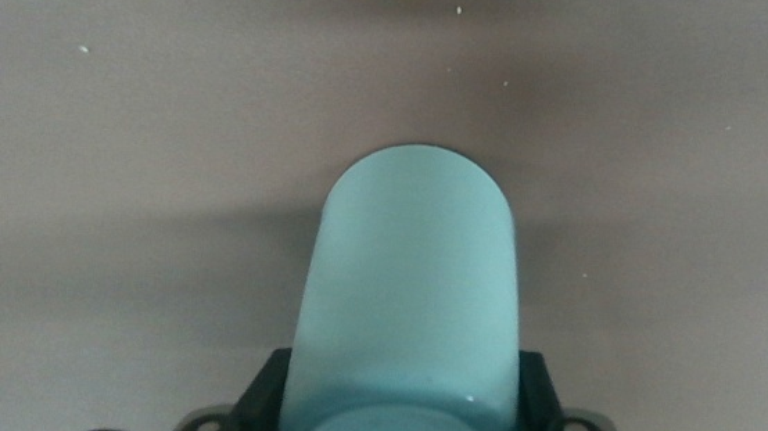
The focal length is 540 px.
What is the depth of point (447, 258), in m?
0.137
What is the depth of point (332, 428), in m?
0.114
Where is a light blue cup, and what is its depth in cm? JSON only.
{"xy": [398, 415], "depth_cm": 11.2}
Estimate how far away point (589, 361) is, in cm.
21.8
